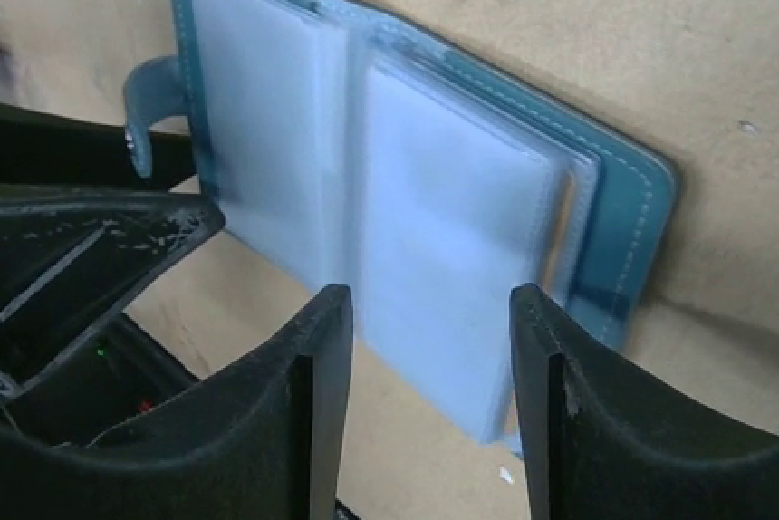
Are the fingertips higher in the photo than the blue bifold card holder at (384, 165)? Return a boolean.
False.
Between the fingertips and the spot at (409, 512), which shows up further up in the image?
The fingertips.
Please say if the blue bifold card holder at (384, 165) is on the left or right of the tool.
Left.
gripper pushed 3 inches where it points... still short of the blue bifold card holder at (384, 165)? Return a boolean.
False
